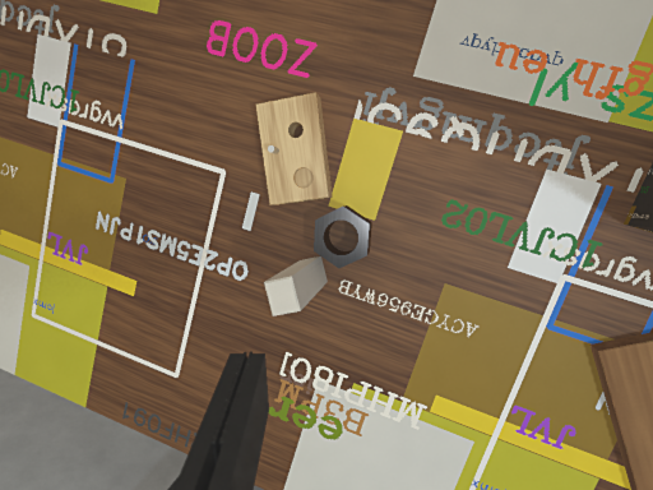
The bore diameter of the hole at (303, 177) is 0.5 inches.
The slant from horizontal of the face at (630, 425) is 0 degrees.
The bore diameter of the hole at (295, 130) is 0.4 inches.
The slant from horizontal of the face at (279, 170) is 0 degrees.
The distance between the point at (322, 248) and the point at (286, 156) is 2.3 inches.
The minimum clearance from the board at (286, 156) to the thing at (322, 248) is 0.3 inches.
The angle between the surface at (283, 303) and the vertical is 90 degrees.
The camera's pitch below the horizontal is 76 degrees.
